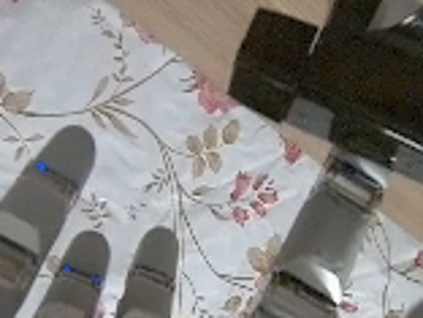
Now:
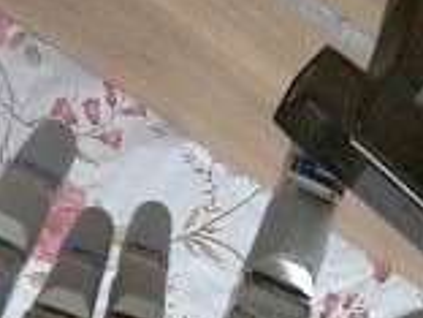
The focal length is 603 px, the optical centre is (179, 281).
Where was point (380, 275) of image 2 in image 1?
[291, 156]
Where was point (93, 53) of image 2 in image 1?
out of view
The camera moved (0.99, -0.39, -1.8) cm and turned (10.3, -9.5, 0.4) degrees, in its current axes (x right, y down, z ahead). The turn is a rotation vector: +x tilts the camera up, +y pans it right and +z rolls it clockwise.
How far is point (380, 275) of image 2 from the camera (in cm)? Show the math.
In image 1: (291, 156)
Lens distortion: small, but non-square pixels can throw off triangulation
Depth ≈ 65.5 cm
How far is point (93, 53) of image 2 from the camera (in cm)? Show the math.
In image 1: out of view, so can't triangulate
Depth ≈ 56.6 cm
